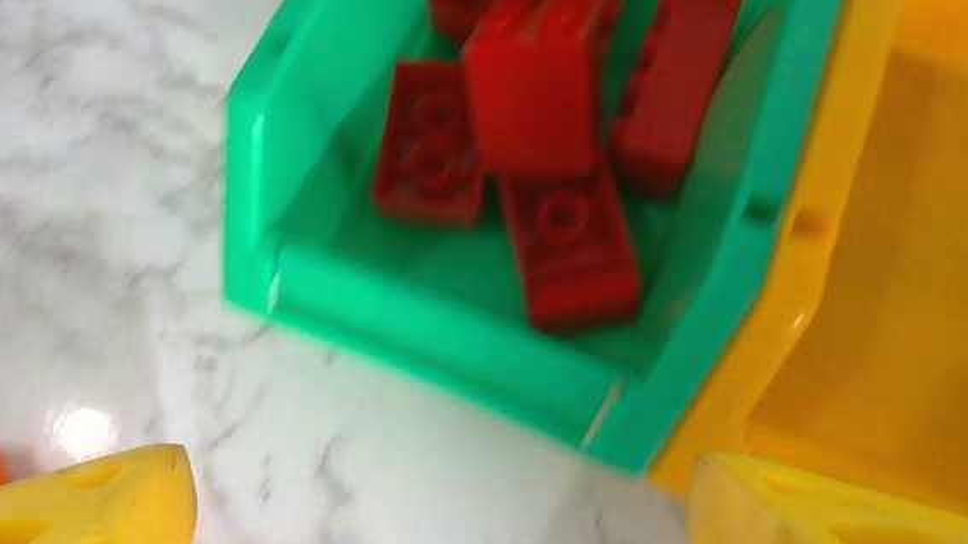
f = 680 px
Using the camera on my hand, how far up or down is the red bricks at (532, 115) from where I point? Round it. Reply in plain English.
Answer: 2 centimetres up in the wrist view.
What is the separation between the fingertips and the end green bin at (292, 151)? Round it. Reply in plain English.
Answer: Estimated at 10 centimetres.
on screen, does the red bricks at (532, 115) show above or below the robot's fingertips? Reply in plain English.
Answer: The red bricks at (532, 115) appears above the robot's fingertips in the picture.
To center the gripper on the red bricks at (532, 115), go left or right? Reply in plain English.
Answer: My answer: right.
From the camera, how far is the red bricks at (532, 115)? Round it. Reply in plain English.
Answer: Maybe 18 centimetres.
